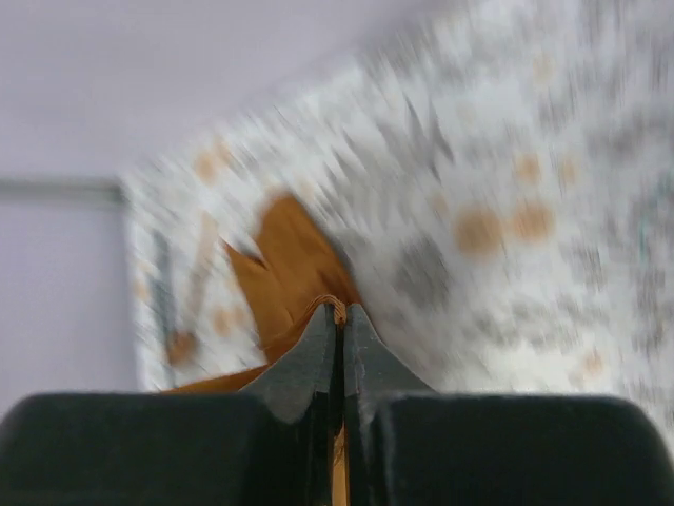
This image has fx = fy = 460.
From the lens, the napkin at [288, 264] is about 19 inches away.
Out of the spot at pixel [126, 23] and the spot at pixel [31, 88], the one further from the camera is the spot at pixel [31, 88].
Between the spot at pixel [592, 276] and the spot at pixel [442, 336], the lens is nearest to the spot at pixel [592, 276].
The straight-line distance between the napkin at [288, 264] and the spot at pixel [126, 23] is 10 inches.
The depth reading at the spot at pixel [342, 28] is 15 inches.
